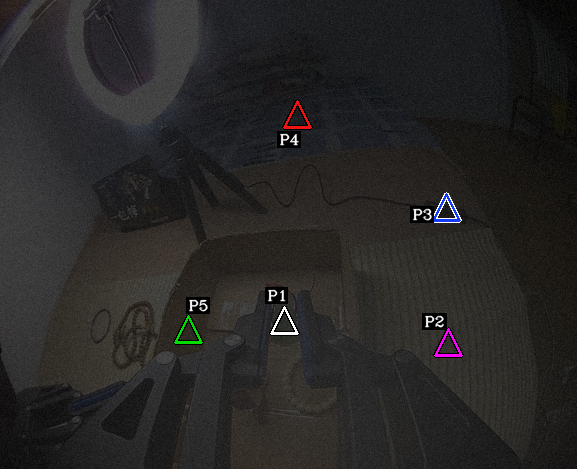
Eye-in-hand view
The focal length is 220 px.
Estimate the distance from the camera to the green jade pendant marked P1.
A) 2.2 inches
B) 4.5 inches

B) 4.5 inches

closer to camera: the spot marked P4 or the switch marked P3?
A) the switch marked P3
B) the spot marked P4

A) the switch marked P3

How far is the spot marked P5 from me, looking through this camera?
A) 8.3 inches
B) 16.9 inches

A) 8.3 inches

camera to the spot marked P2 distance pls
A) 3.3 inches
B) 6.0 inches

B) 6.0 inches

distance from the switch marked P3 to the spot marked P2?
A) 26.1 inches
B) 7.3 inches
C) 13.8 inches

B) 7.3 inches

